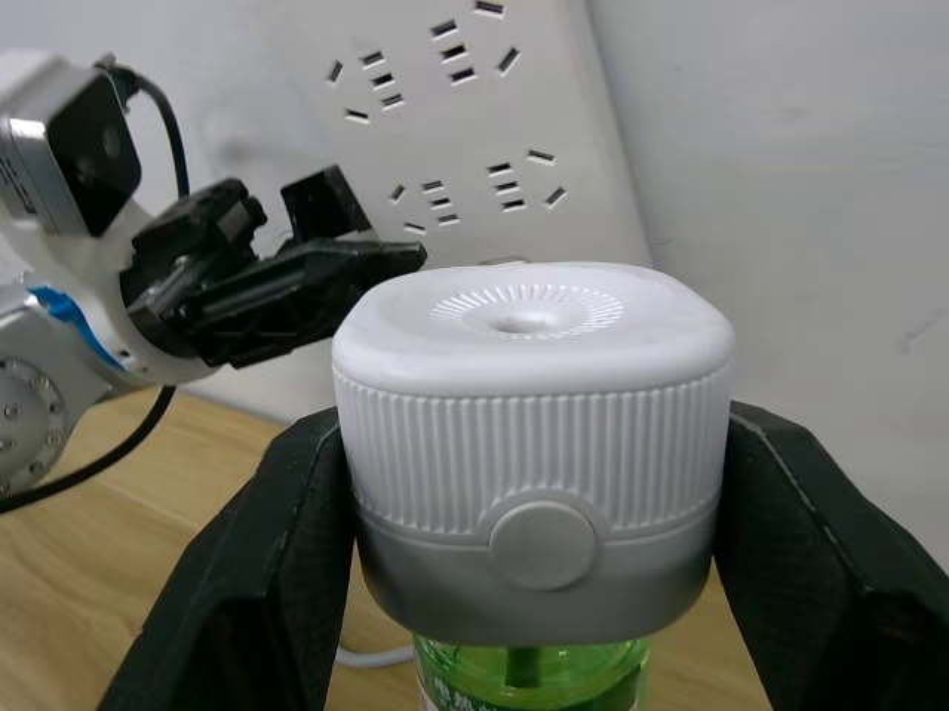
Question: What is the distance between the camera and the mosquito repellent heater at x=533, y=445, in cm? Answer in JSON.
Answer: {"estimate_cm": 6.7}

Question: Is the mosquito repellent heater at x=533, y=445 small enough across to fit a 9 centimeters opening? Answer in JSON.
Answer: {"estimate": true}

